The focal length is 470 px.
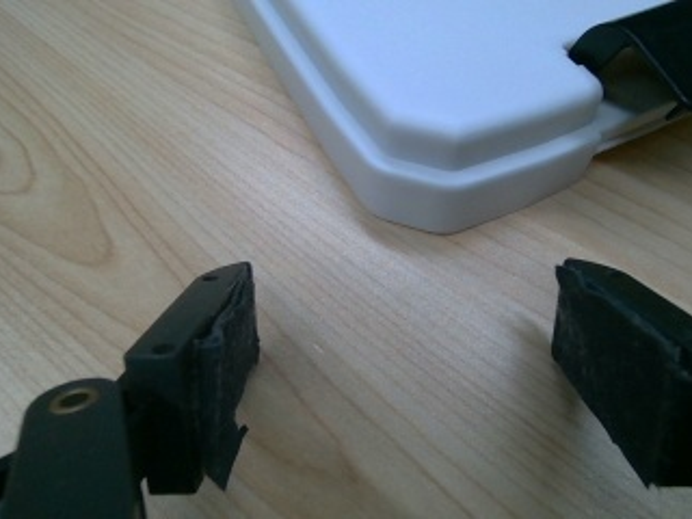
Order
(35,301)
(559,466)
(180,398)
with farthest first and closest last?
1. (35,301)
2. (559,466)
3. (180,398)

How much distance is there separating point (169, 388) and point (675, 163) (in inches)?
5.66

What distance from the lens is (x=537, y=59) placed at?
0.11 meters

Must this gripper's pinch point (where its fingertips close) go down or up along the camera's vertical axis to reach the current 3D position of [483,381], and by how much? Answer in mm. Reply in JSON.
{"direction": "down", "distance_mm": 21}

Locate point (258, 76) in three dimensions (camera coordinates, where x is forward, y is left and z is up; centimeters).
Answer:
(15.5, 2.8, 6.0)

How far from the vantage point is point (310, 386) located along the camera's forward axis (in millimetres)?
104

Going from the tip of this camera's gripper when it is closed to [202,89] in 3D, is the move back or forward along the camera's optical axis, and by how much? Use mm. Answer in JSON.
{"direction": "forward", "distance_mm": 41}

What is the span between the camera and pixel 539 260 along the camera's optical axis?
0.383 feet

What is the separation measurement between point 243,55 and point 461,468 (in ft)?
0.47

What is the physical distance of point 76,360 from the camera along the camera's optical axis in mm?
109

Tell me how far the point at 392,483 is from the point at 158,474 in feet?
0.15

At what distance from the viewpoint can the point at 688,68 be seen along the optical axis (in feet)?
0.33

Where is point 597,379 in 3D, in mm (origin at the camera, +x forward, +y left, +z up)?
(75, -41, -20)

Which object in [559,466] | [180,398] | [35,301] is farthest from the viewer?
[35,301]

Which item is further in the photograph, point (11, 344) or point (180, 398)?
point (11, 344)

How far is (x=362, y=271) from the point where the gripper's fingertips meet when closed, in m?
0.01

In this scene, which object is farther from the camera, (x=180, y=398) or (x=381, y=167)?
(x=381, y=167)

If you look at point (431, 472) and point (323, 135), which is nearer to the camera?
point (431, 472)

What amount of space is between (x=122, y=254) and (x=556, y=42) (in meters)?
0.12

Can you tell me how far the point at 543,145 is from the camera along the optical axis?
0.11m

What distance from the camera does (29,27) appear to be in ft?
0.56

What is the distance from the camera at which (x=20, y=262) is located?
0.12m

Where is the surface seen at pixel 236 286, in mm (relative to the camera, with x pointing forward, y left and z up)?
(82, 19, -5)

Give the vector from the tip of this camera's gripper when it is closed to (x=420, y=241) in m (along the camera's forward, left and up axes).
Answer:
(0.009, -0.005, 0.011)

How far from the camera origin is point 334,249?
4.76 inches

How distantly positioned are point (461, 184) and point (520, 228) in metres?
0.03

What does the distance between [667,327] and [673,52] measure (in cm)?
7.4
